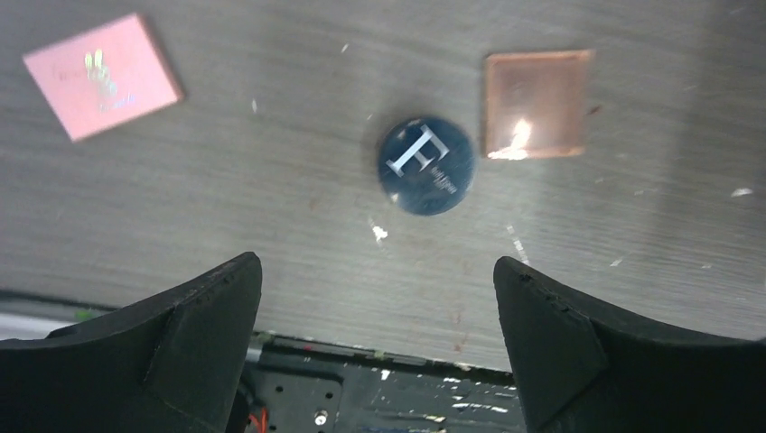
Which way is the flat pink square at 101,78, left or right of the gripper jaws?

My answer: left.

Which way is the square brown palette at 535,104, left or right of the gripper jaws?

My answer: right.

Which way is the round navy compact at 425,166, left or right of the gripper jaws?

My answer: right.

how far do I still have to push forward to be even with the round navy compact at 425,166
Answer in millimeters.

102 mm ahead.

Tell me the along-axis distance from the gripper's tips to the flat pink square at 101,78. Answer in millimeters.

133 mm forward.

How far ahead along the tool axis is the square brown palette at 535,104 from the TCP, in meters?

Close to 0.144 m.

